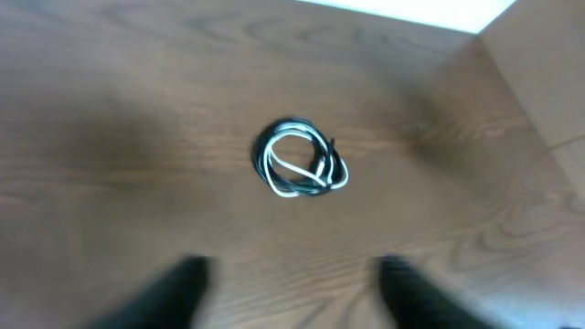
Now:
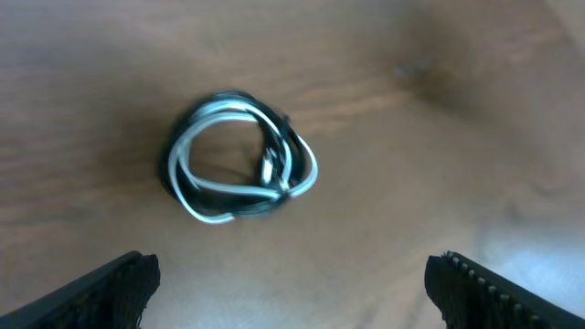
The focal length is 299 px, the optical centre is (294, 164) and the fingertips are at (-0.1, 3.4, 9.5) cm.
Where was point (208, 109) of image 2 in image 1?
[285, 126]
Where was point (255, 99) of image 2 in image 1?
[313, 125]
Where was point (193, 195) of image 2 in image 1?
[274, 176]
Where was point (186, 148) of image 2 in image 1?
[272, 146]
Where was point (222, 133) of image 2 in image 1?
[290, 143]
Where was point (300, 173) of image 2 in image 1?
[337, 177]
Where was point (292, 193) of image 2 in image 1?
[332, 187]
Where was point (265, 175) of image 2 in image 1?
[318, 170]
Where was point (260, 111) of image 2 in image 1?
[316, 132]
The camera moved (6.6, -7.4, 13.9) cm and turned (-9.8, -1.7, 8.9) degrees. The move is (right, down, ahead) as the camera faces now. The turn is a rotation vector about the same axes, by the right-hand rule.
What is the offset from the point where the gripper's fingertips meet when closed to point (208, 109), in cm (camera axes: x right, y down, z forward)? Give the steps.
Same point in image 1: (285, 126)
Lens distortion: small
Corrected for the turn = (285, 126) rotated by (9.8, 1.7, -8.9) degrees = (284, 74)
Disparity in x = 284 - 208 = 76 px
Pixels from centre = 284 - 294 = -10 px
Depth = (focal length · move right - pixels from centre · move ahead) / disparity = (299 · 6.6 - (-10) · 13.9) / 76 = (1973.4 - (-139)) / 76 = 2112.4 / 76 = 27.8 cm
Right of the camera = (x - centre x) · depth / focal length = (208 - 294) · 27.8 / 299 = -8.0 cm
Down from the camera = (y - centre y) · depth / focal length = (109 - 164) · 27.8 / 299 = -5.1 cm
Offset = (right, down, depth) - fingertips = (-8.0, -5.1, 27.8) - (-0.1, 3.4, 9.5) = (-7.9, -8.5, 18.3) cm
Would closing now pinch that exact spot? no
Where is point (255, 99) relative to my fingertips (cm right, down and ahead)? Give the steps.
Same point in image 1: (313, 125)
Lens distortion: small
Corrected for the turn = (313, 125) rotated by (9.8, 1.7, -8.9) degrees = (312, 68)
Disparity in x = 312 - 255 = 57 px
Pixels from centre = 312 - 294 = 18 px
Depth = (focal length · move right - pixels from centre · move ahead) / disparity = (299 · 6.6 - 18 · 13.9) / 57 = (1973.4 - 250.2) / 57 = 1723.2 / 57 = 30.2 cm
Right of the camera = (x - centre x) · depth / focal length = (255 - 294) · 30.2 / 299 = -3.9 cm
Down from the camera = (y - centre y) · depth / focal length = (99 - 164) · 30.2 / 299 = -6.6 cm
Offset = (right, down, depth) - fingertips = (-3.9, -6.6, 30.2) - (-0.1, 3.4, 9.5) = (-3.8, -10.0, 20.7) cm
Would closing now pinch that exact spot? no
